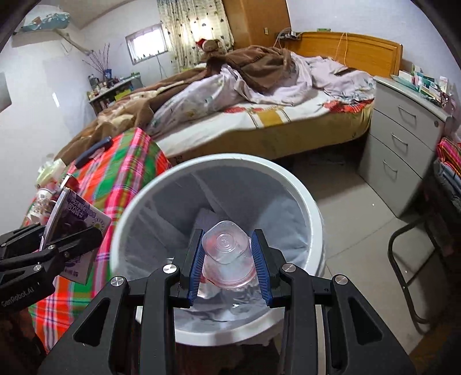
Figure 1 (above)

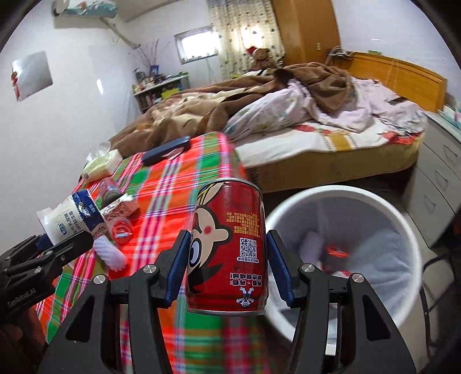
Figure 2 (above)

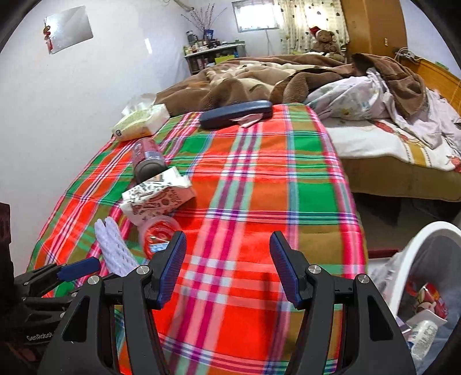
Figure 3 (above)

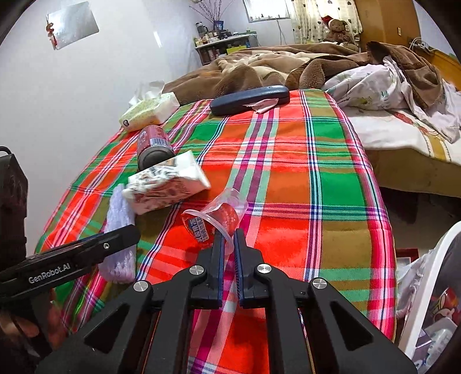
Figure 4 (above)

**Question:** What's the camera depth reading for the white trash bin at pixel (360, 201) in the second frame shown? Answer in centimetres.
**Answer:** 22.4 cm

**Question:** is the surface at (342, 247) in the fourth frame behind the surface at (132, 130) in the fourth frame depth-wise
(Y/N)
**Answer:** N

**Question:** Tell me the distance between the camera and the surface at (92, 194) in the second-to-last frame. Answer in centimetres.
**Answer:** 27.4 cm

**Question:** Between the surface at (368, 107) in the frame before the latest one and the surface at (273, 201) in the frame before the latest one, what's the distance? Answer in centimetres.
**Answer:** 57.2 cm

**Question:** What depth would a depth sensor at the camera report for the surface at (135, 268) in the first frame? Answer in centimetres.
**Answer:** 18.4 cm

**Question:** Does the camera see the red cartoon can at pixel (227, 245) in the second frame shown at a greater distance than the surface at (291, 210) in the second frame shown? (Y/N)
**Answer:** N

